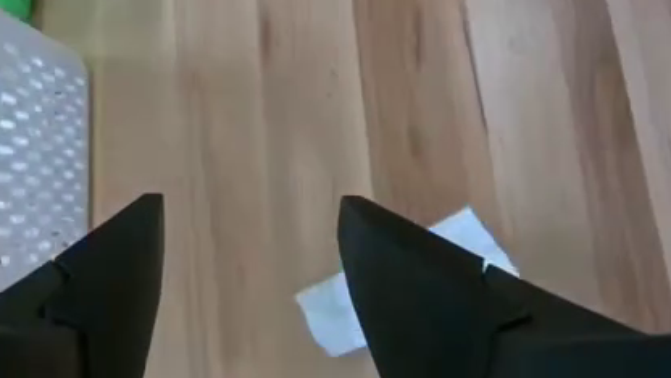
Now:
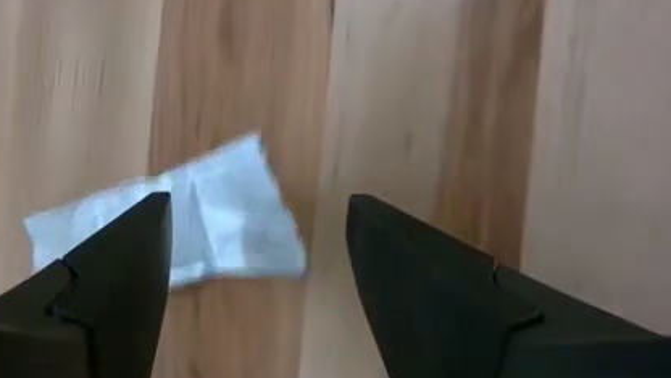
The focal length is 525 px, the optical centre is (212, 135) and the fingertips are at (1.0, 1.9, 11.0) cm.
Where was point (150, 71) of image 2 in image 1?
[367, 183]
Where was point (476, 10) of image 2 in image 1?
[582, 107]
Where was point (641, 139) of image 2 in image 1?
out of view
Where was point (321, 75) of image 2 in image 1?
[488, 167]
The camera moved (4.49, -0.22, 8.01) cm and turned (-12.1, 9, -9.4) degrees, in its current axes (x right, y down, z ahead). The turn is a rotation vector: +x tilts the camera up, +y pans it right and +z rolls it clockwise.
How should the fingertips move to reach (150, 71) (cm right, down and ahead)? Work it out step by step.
In image 1: (367, 183)
Lens distortion: small
Corrected for the turn = (367, 183) rotated by (12.1, -9, 9.4) degrees = (280, 90)
Disparity in x = 280 - 150 = 130 px
Pixels from centre = 280 - 212 = 68 px
Depth = (focal length * move right - pixels from centre * move ahead) / disparity = (525 * 4.49 - 68 * 8.01) / 130 = (2357.25 - 544.68) / 130 = 1812.57 / 130 = 13.9 cm
Right of the camera = (x - centre x) * depth / focal length = (150 - 212) * 13.9 / 525 = -1.6 cm
Down from the camera = (y - centre y) * depth / focal length = (71 - 135) * 13.9 / 525 = -1.7 cm
From the fingertips = (right, down, depth) - fingertips = (-1.6, -1.7, 13.9) - (1.0, 1.9, 11.0) = (-2.6, -3.6, 2.9) cm
Between the fingers? no
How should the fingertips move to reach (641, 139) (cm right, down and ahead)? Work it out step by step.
In image 1: out of view, so can't triangulate
Estimated depth ~ 10.5 cm
Right of the camera = (x - centre x) * depth / focal length = (641 - 212) * 10.5 / 525 = 8.6 cm
Down from the camera = (y - centre y) * depth / focal length = (139 - 135) * 10.5 / 525 = 0.1 cm
From the fingertips = (right, down, depth) - fingertips = (8.6, 0.1, 10.5) - (1.0, 1.9, 11.0) = (7.6, -1.8, -0.5) cm
Between the fingers? no
